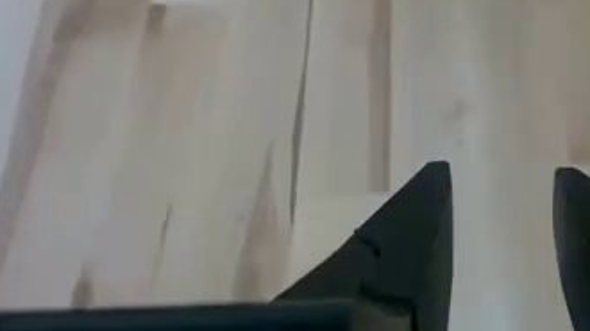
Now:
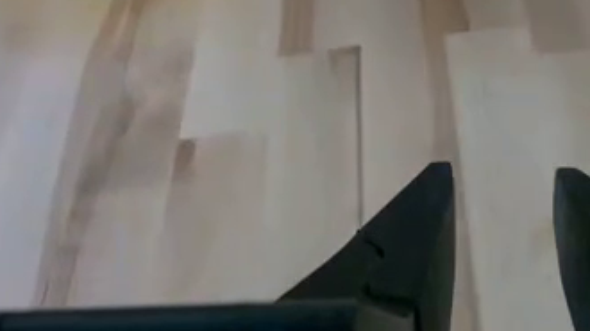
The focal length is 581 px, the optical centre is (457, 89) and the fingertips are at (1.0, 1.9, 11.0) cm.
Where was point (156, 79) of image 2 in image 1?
out of view
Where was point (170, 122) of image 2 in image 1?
out of view
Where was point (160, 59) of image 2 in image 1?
out of view
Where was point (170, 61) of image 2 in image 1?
out of view
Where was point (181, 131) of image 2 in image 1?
out of view
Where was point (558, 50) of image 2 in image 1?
out of view
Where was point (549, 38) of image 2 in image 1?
out of view
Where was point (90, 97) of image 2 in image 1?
out of view
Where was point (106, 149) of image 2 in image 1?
[83, 4]
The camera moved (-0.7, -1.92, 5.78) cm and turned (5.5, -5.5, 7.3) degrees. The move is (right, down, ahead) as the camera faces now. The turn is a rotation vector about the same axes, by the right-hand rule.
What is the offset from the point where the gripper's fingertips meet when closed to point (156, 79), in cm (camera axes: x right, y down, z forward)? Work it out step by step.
Match in image 1: out of view, so can't triangulate
Estimated depth ≈ 29.4 cm
Right of the camera ≈ -15.4 cm
Down from the camera ≈ -0.5 cm
From the fingertips = (right, down, depth) - fingertips = (-15.4, -0.5, 29.4) - (1.0, 1.9, 11.0) = (-16.4, -2.4, 18.4) cm
If I closed now, would that point be between the fingertips? no
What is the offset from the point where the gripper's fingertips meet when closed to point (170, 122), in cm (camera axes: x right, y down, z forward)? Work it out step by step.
Match in image 1: out of view, so can't triangulate
Estimated depth ≈ 27.8 cm
Right of the camera = (x - centre x) * depth / focal length = (170 - 457) * 27.8 / 581 = -13.7 cm
Down from the camera = (y - centre y) * depth / focal length = (122 - 89) * 27.8 / 581 = 1.6 cm
From the fingertips = (right, down, depth) - fingertips = (-13.7, 1.6, 27.8) - (1.0, 1.9, 11.0) = (-14.7, -0.3, 16.8) cm
If I closed now, would that point be between the fingertips? no
